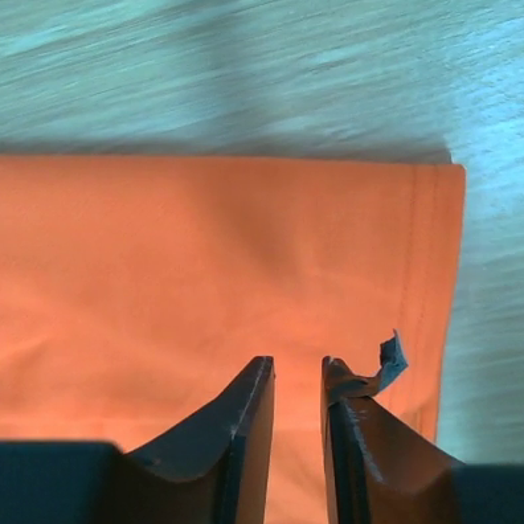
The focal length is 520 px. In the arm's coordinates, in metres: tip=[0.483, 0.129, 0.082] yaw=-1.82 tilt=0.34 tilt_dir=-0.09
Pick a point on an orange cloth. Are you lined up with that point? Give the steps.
Orange cloth: at (69, 297)
Going straight down, the gripper lands at: (306, 276)
Error right in the picture ≈ -0.098 m
Error up in the picture ≈ -0.014 m
Picture right, in the arm's axes = (cos(yaw), sin(yaw)) = (cos(-1.82), sin(-1.82)) = (-0.247, -0.969)
Picture up, in the arm's axes = (-sin(yaw), cos(yaw)) = (0.969, -0.247)
Move = error right × picture right + error up × picture up = -0.098 × (-0.247, -0.969) + (-0.014) × (0.969, -0.247) = (0.011, 0.098) m
Target = tip + move = (0.483, 0.129) + (0.011, 0.098) = (0.494, 0.227) m
Distance to move = √(0.011² + 0.098²) = 0.099 m
Lined up (within 0.02 m)? 0.099 ≥ 0.02, so no
